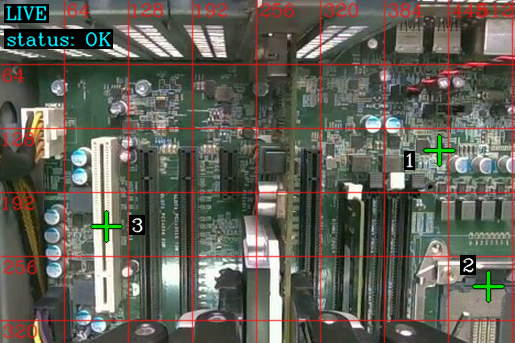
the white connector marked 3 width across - 1.3 centimeters.
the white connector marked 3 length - 8.6 centimeters.
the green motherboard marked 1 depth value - 22.1 centimeters.
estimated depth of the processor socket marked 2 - 22.5 centimeters.
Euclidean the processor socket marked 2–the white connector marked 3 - 20.0 centimeters.
